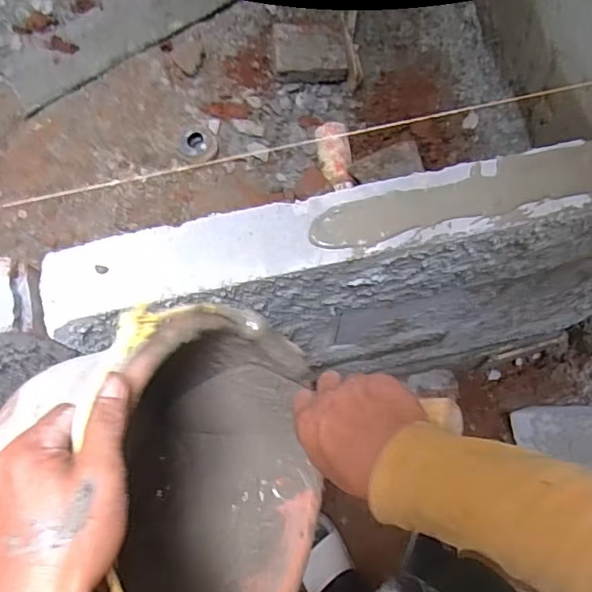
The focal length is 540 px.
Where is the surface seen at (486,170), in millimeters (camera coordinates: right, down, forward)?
(189, -125, 536)

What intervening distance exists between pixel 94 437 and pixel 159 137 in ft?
4.170

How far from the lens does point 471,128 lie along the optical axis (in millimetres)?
1391

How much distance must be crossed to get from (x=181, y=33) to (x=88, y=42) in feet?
0.837

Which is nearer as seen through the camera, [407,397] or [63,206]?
[407,397]

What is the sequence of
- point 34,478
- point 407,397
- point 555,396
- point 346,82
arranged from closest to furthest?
point 34,478 < point 407,397 < point 555,396 < point 346,82

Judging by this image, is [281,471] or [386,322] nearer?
[281,471]

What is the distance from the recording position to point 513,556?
0.272m

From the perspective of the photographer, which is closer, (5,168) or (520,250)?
(520,250)

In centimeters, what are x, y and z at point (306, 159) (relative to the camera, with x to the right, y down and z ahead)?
(2.9, -36.7, 145.1)

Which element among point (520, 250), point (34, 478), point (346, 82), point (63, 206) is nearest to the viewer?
point (34, 478)

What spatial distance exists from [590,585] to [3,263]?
0.520 meters

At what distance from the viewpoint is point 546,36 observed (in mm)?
1175

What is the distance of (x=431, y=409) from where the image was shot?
378 mm

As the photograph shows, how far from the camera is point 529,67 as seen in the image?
1.264 metres

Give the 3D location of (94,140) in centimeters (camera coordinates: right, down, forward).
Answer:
(-52.6, -40.4, 140.9)

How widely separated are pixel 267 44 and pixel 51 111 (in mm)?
617

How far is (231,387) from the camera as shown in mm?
500

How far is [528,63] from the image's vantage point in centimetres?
126.8

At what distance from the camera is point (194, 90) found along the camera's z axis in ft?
4.736

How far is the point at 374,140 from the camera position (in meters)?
1.498

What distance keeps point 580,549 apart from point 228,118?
132.5 centimetres

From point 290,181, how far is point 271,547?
3.550ft
